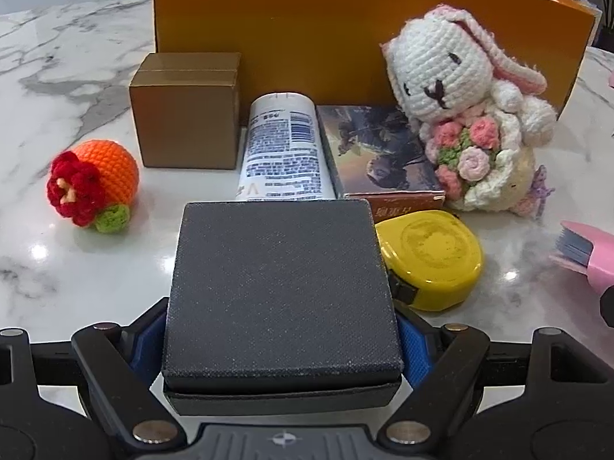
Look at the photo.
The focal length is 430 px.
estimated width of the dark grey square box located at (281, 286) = 7 centimeters.
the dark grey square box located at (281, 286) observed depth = 13 centimeters.
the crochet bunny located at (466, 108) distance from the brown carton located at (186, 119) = 15 centimeters.
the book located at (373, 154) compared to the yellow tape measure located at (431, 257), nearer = The yellow tape measure.
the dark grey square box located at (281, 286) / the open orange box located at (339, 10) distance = 17 centimeters.
